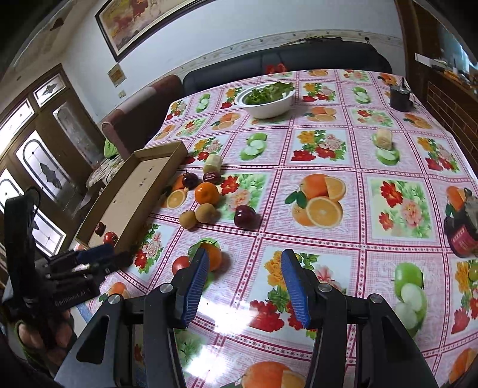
Q1. Relative to the cardboard tray at (127, 201), tell me if the orange at (206, 193) is right or left in the image.
A1. right

Q2. Is a gripper opening of 2 centimetres wide enough to fit around the orange at (206, 193)? Reply YES or NO.
A2. NO

